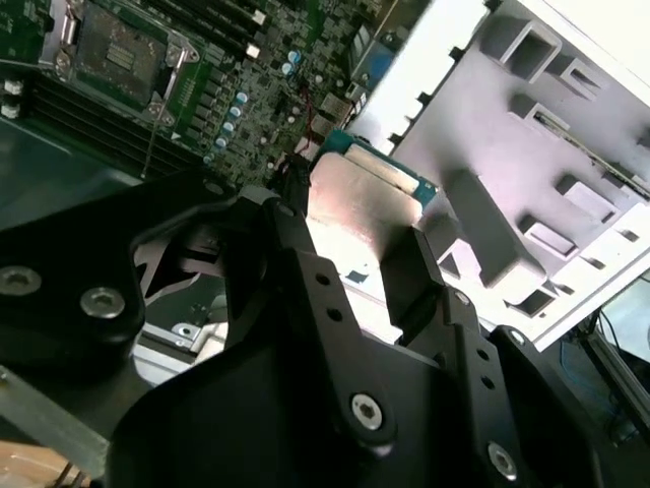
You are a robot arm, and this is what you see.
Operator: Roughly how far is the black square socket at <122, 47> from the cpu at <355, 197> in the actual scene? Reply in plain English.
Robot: Straight-line distance, the black square socket at <122, 47> to the cpu at <355, 197>: 0.249 meters.
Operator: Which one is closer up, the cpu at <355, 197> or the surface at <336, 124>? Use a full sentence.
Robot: Weighing the cpu at <355, 197> against the surface at <336, 124> for camera distance, the nearer is the cpu at <355, 197>.
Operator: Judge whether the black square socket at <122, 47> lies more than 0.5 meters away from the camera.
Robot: no
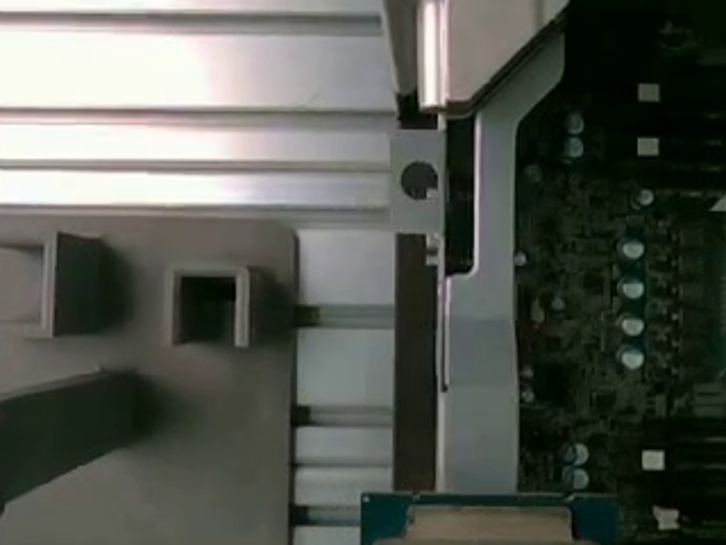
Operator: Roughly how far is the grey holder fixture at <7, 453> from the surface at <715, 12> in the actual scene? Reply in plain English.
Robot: Straight-line distance, the grey holder fixture at <7, 453> to the surface at <715, 12>: 0.237 meters.
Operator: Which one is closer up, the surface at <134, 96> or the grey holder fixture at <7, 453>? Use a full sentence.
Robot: Weighing the surface at <134, 96> against the grey holder fixture at <7, 453> for camera distance, the nearer is the grey holder fixture at <7, 453>.
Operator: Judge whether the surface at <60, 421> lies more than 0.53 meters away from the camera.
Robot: no
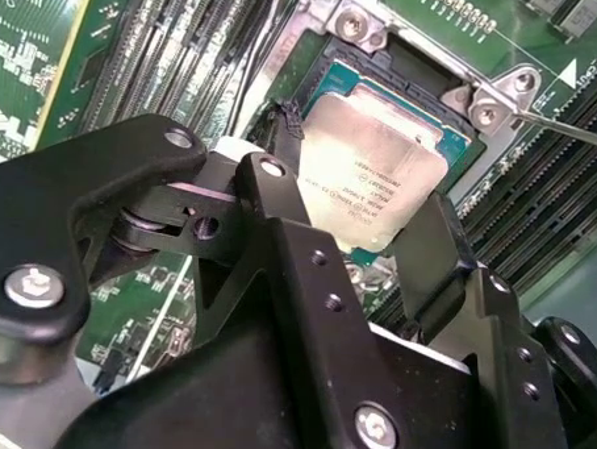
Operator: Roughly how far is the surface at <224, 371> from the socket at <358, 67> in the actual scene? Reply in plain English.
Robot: Straight-line distance, the surface at <224, 371> to the socket at <358, 67>: 0.102 meters.
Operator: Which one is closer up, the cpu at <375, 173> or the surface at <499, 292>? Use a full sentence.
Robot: Weighing the cpu at <375, 173> against the surface at <499, 292> for camera distance, the nearer is the surface at <499, 292>.
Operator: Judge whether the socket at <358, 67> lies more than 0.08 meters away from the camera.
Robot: yes
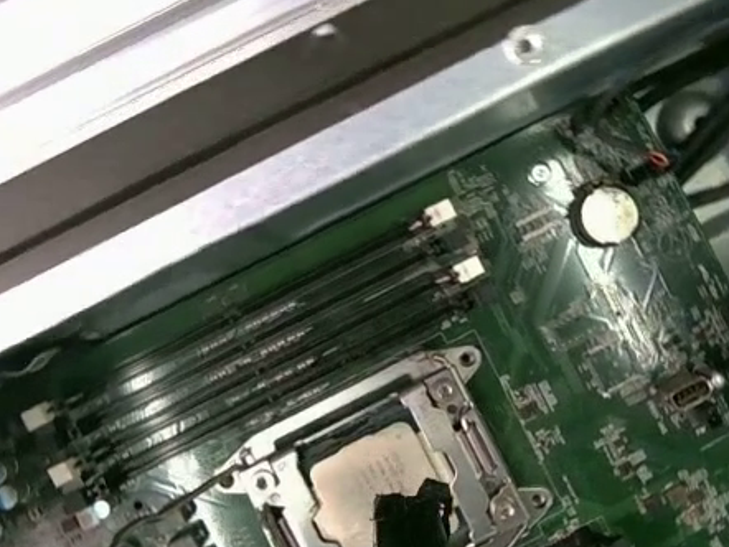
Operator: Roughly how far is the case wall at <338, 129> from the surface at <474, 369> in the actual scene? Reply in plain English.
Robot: Straight-line distance, the case wall at <338, 129> to the surface at <474, 369>: 0.164 meters.
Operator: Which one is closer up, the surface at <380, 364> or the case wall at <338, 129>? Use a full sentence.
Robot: Weighing the surface at <380, 364> against the case wall at <338, 129> for camera distance, the nearer is the case wall at <338, 129>.
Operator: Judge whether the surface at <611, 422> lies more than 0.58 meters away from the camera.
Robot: no
